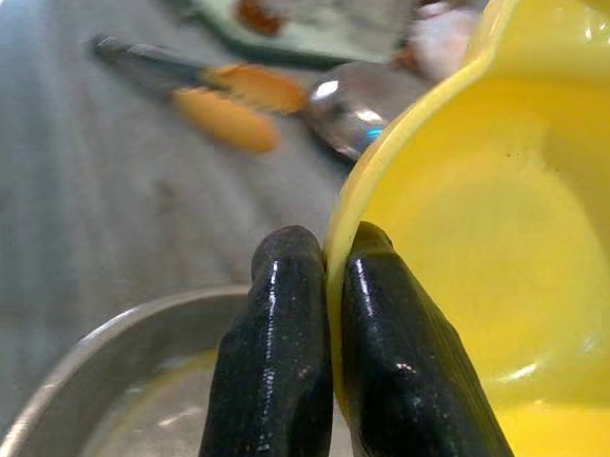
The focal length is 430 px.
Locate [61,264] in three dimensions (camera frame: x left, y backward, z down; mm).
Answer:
(112, -200, 17)

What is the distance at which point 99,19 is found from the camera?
0.421 metres

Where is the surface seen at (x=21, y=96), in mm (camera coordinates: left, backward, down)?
(189, -287, -88)

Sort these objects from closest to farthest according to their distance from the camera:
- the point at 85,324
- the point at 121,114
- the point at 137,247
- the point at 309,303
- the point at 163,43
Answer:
the point at 309,303
the point at 85,324
the point at 137,247
the point at 121,114
the point at 163,43

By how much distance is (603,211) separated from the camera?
0.139 m

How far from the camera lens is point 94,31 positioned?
0.397 meters

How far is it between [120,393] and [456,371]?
0.404 feet

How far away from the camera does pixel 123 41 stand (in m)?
0.398

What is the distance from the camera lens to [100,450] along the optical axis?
137 mm

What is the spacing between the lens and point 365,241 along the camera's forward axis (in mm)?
78

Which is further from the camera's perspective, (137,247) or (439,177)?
(137,247)

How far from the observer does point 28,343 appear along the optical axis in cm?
16.9

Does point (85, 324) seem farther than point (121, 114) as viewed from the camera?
No

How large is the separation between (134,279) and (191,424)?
81mm

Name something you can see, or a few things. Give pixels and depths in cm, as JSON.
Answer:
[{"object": "yellow bowl", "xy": [505, 241], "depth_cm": 13.1}]

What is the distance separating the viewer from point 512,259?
0.133m

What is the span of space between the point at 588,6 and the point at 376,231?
0.089 meters

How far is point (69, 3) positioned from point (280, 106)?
0.249 meters
